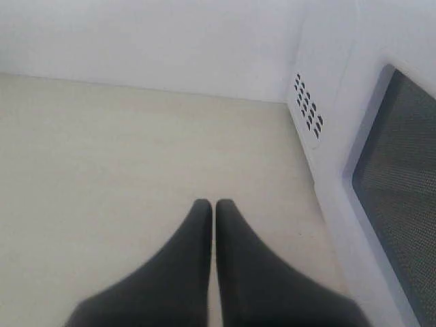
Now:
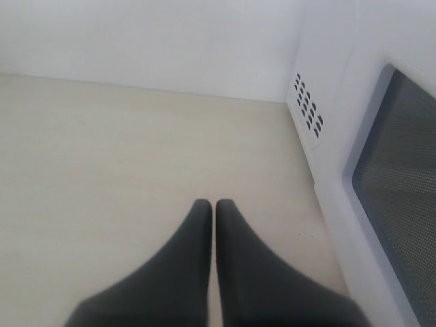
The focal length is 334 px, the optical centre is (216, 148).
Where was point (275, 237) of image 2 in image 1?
[275, 237]
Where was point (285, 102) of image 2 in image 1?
[284, 102]
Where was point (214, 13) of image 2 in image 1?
[214, 14]
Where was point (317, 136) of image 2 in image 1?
[317, 136]
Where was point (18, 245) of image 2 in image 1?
[19, 245]
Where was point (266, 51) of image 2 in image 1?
[266, 52]
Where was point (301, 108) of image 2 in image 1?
[301, 108]
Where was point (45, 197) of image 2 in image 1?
[46, 197]
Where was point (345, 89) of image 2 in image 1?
[345, 90]
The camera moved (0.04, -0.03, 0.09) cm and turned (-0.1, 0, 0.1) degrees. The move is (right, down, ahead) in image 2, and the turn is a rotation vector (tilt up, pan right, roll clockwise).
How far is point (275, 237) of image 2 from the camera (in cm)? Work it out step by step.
In image 1: (275, 237)
Lens distortion: small
Corrected for the turn = (275, 237) rotated by (0.1, 0, -0.1) degrees = (275, 236)
Disparity in y = 236 - 237 = -1 px, too small to triangulate
Depth: about 37.1 cm
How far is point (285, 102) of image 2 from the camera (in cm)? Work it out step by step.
In image 1: (284, 102)
Lens distortion: small
Corrected for the turn = (284, 102) rotated by (0.1, 0, -0.1) degrees = (284, 101)
Disparity in x = 284 - 285 = -1 px, too small to triangulate
Depth: about 66.9 cm
